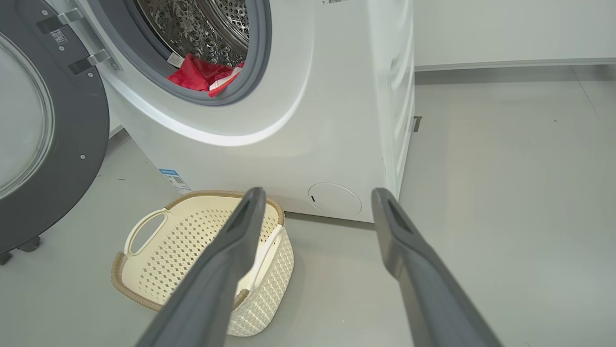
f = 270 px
Distance of the washing machine at column 341, row 110 from the lens? Answer: around 0.358 metres
Distance of point column 350, row 154 from the lens? Answer: around 0.407 metres
Distance of point column 11, row 149 from the lens? Answer: around 0.364 metres
Distance of point column 484, row 10 from the lens? Answer: around 0.669 metres
